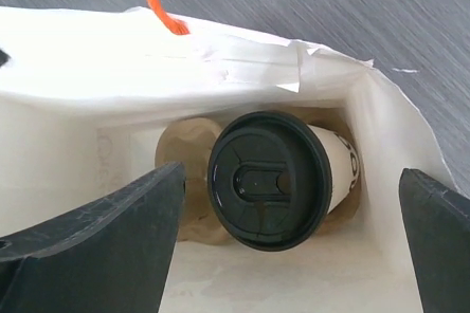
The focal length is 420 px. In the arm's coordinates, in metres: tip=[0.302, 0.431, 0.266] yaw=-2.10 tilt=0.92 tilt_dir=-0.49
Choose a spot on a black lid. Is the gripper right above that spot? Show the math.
Black lid: at (269, 177)
Where the gripper would land: (300, 167)
Gap right in the picture ≈ -0.020 m
Gap up in the picture ≈ -0.007 m
Picture right, in the arm's axes = (cos(yaw), sin(yaw)) = (cos(-2.10), sin(-2.10)) = (-0.505, -0.863)
Picture up, in the arm's axes = (-sin(yaw), cos(yaw)) = (0.863, -0.505)
Move = gap right × picture right + gap up × picture up = -0.020 × (-0.505, -0.863) + (-0.007) × (0.863, -0.505) = (0.004, 0.021) m
New position = tip + move = (0.302, 0.431) + (0.004, 0.021) = (0.306, 0.452) m
Length of the move = √(0.004² + 0.021²) = 0.021 m
Lined up (within 0.02 m)? 0.021 ≥ 0.02, so no
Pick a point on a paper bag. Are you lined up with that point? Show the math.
Paper bag: at (65, 125)
Where the gripper would land: (300, 167)
Gap right in the picture ≈ -0.164 m
Gap up in the picture ≈ 0.026 m
Picture right, in the arm's axes = (cos(yaw), sin(yaw)) = (cos(-2.10), sin(-2.10)) = (-0.505, -0.863)
Picture up, in the arm's axes = (-sin(yaw), cos(yaw)) = (0.863, -0.505)
Move = gap right × picture right + gap up × picture up = -0.164 × (-0.505, -0.863) + 0.026 × (0.863, -0.505) = (0.105, 0.128) m
New position = tip + move = (0.302, 0.431) + (0.105, 0.128) = (0.407, 0.559) m
Length of the move = √(0.105² + 0.128²) = 0.166 m
Lined up (within 0.02 m)? 0.166 ≥ 0.02, so no
